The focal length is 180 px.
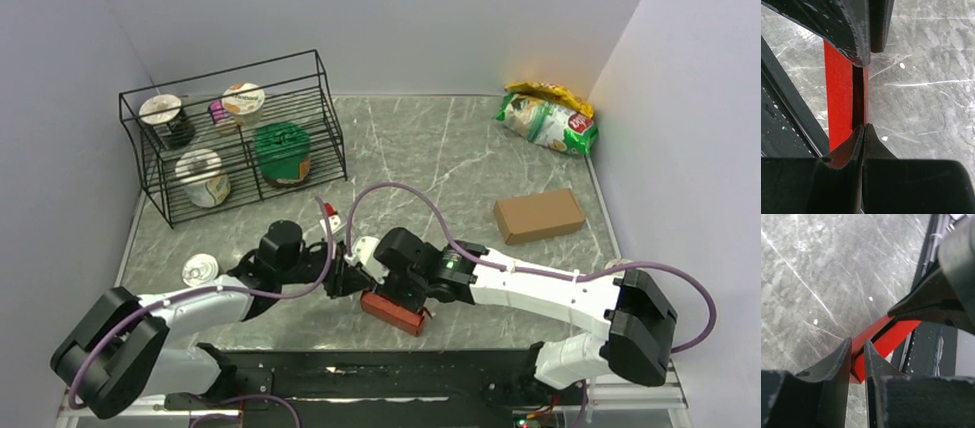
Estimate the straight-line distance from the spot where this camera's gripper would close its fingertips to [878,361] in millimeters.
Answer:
57

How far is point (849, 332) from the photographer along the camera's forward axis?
262mm

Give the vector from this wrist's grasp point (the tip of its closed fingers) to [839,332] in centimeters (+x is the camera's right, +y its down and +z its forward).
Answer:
(-3.3, -0.3, 10.5)

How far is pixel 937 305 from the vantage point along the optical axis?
5.05 inches

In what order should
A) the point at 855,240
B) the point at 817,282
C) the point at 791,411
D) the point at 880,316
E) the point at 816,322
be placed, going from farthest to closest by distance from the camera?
the point at 855,240, the point at 880,316, the point at 817,282, the point at 816,322, the point at 791,411

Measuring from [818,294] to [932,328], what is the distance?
0.771 ft

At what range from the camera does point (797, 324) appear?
22.7 cm

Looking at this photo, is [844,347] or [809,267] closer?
[844,347]

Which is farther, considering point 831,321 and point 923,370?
point 923,370

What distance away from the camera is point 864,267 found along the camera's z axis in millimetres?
318

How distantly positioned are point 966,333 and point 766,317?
410mm

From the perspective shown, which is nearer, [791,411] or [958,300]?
[791,411]

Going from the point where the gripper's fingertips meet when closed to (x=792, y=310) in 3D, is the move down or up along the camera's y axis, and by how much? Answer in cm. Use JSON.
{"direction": "up", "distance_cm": 3.3}

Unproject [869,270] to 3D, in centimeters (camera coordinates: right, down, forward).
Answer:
(0.3, -9.4, 32.3)

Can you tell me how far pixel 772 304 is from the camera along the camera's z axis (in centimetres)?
21.9

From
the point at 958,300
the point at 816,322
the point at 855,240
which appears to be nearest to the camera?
the point at 958,300

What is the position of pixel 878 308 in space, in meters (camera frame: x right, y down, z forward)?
(0.018, -0.022, 0.305)

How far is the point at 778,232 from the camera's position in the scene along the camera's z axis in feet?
0.83

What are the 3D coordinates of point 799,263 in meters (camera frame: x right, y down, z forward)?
(-0.102, -0.085, 0.255)

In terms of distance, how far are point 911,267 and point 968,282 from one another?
13.06 inches

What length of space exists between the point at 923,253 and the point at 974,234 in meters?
0.40

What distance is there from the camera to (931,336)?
349 millimetres

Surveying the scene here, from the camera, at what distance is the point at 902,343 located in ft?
1.02

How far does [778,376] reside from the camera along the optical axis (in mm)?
33

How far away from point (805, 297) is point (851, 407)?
0.16m

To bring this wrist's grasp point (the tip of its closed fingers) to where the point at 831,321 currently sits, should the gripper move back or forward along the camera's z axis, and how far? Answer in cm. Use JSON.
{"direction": "forward", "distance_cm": 10.4}

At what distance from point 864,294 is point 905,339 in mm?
112
